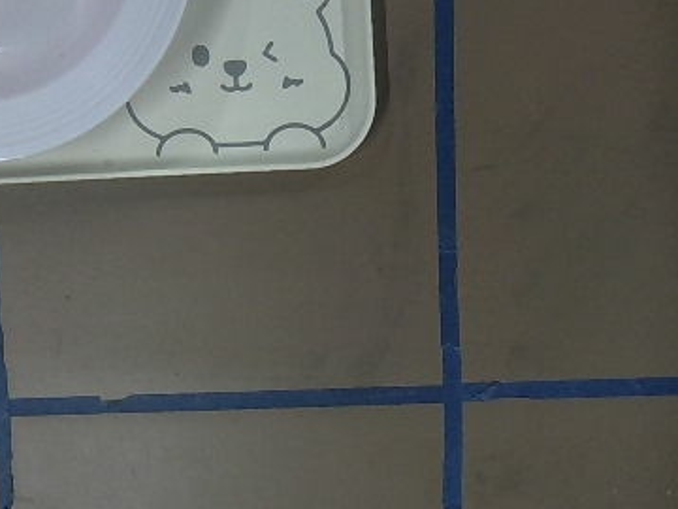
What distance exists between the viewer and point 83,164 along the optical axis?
18.25 inches

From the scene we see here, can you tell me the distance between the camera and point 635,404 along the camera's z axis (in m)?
0.464

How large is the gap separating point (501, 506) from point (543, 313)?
10.9cm

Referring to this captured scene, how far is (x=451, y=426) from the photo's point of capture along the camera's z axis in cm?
46.9

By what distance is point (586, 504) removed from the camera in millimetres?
469

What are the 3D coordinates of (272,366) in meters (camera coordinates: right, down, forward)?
(-0.036, 0.061, 0.468)

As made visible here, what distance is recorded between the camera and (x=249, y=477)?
0.472 m

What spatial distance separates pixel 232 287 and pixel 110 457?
0.373ft

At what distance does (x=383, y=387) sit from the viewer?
0.468 m

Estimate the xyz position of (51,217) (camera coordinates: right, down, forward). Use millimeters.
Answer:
(-151, -19, 467)

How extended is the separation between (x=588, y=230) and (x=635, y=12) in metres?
0.114

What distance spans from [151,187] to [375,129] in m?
0.121

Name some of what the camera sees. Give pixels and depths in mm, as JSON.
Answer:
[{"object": "plate", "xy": [44, 48], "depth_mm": 460}]

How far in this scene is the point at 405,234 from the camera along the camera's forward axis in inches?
18.21

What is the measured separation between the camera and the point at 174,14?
1.487 feet
